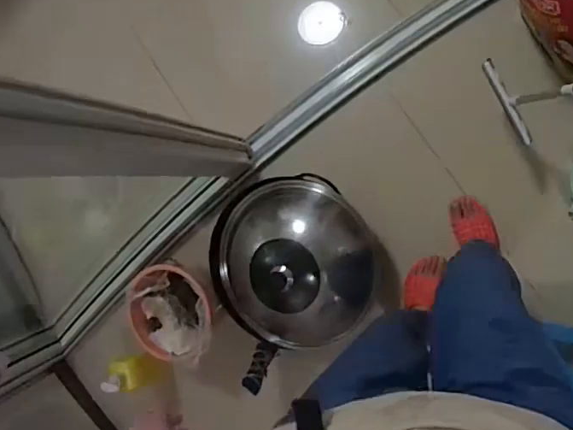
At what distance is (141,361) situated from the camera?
1269 mm

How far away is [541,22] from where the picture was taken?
36.79 inches

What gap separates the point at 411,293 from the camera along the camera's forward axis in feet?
4.072

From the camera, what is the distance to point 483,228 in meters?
1.168

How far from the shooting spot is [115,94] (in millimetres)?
2149

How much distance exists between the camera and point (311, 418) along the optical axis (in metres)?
0.424

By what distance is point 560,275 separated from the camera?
1.212 m

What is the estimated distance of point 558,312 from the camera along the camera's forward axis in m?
1.237
